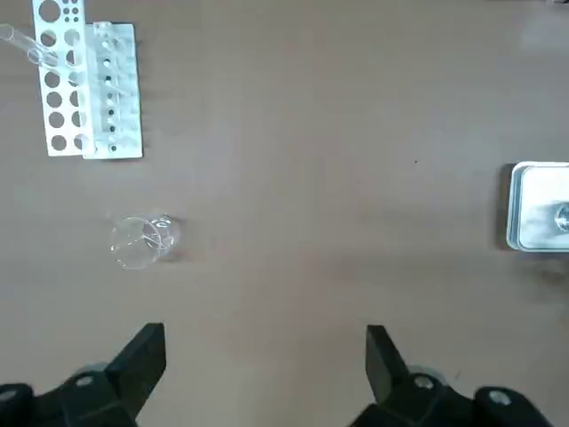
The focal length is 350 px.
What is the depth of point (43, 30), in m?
0.492
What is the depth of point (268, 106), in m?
0.587
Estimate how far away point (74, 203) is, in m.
0.609
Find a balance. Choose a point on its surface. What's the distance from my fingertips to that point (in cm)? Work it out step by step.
Where the fingertips would meet: at (267, 330), depth: about 15.6 cm
Balance: at (538, 209), depth: about 56.1 cm
Forward = object depth - fingertip depth = 56.1 - 15.6 = 40.5 cm
Right of the fingertips: about 42.2 cm
Down from the fingertips: about -6.5 cm
Straight-line distance = sqrt(forward^2 + right^2 + down^2) = sqrt(40.5^2 + 42.2^2 + (-6.5)^2) = 58.9 cm
